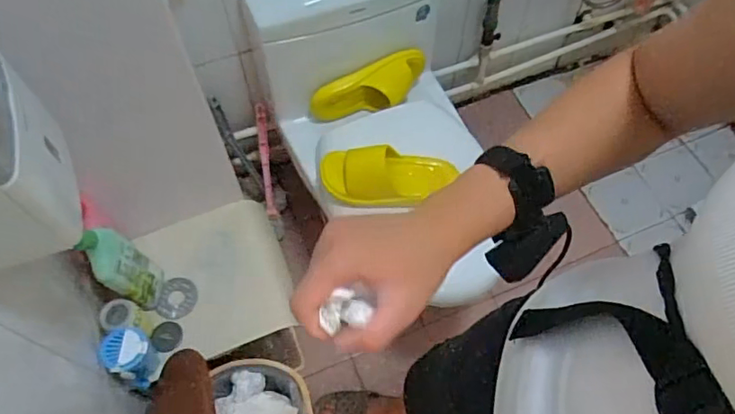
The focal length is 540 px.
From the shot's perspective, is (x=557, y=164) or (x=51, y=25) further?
(x=51, y=25)

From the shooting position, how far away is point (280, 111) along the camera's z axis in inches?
46.43

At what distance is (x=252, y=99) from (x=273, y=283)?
1.503 ft

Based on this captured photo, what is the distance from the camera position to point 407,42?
1.173m

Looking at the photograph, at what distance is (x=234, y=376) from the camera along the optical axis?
1.028m

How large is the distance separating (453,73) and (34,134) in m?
1.112

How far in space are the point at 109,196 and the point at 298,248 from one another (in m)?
0.557

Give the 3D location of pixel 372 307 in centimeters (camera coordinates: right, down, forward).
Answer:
(0.4, 6.8, 36.6)

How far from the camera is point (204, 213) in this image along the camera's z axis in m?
1.096

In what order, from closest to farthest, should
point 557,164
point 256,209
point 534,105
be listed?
point 557,164
point 256,209
point 534,105

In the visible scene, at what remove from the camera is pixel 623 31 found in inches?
66.08

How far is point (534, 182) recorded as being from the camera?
0.407 metres

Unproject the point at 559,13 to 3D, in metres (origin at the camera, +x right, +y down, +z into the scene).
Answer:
(0.534, -0.537, 1.500)

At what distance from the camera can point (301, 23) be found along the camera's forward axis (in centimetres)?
101.9

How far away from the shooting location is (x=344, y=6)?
103.0 centimetres

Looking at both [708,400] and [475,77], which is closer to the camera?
[708,400]

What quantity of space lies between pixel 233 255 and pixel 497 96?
1.005 metres

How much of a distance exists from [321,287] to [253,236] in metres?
0.786

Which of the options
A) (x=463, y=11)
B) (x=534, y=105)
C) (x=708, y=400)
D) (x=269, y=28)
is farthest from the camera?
(x=534, y=105)

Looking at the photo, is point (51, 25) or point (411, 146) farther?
point (411, 146)

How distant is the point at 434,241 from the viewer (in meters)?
0.372

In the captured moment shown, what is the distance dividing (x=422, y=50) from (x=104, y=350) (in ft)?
2.815

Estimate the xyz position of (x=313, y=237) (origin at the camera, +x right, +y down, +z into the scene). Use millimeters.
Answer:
(-146, 82, 1483)
